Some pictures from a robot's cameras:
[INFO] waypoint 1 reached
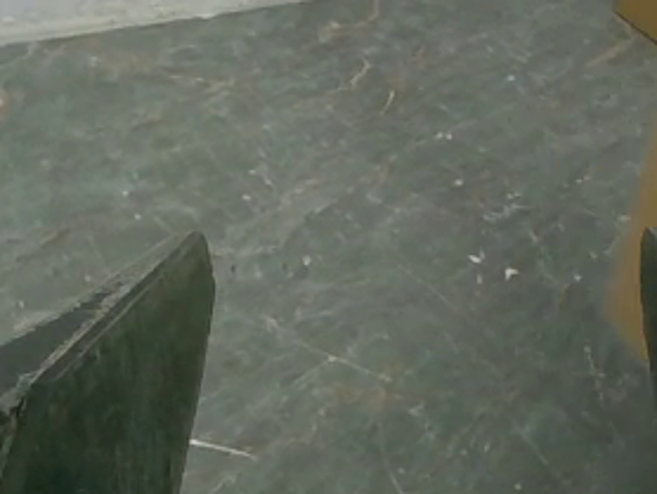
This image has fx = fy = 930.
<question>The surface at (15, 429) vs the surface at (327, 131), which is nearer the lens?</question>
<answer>surface at (15, 429)</answer>
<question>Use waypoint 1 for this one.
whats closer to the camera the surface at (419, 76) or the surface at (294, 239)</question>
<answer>surface at (294, 239)</answer>
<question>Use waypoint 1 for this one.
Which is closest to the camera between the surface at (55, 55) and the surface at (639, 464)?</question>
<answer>surface at (639, 464)</answer>
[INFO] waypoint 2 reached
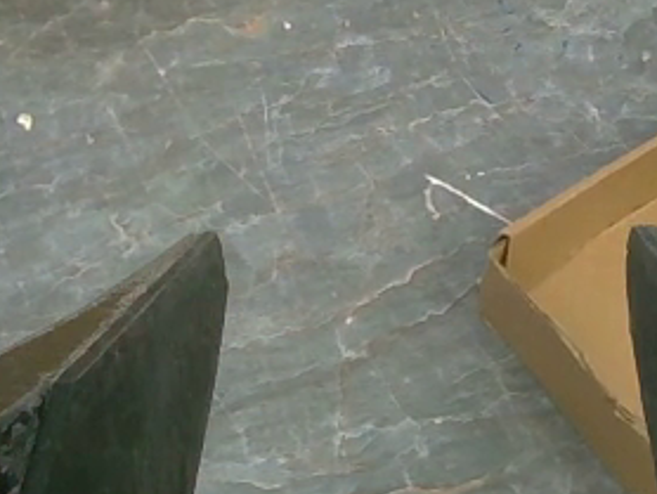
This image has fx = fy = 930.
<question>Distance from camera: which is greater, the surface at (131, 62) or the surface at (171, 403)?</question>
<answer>surface at (131, 62)</answer>
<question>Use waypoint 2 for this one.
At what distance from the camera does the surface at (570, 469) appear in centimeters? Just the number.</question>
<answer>38.7</answer>
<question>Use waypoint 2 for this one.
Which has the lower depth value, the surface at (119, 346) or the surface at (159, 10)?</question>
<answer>surface at (119, 346)</answer>
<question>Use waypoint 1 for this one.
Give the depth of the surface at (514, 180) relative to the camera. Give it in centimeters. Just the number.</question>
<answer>67.2</answer>
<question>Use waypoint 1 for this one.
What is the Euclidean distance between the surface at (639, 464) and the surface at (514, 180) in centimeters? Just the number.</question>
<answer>23.5</answer>
